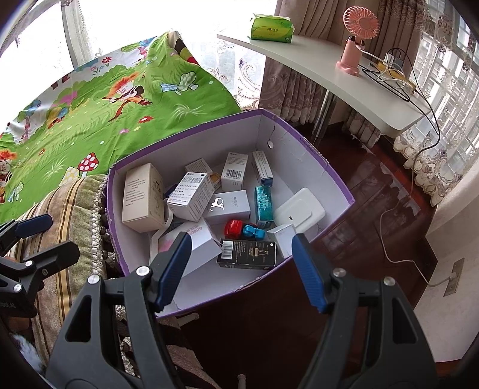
To keep the part of the tall beige box seen at x=141, y=197 in view, which half of the photo should you cover, the right or left?
Right

Say someone nudges the purple-edged white cardboard box seen at x=326, y=168 straight toward the middle of the picture. Would it slide left or right?
Left

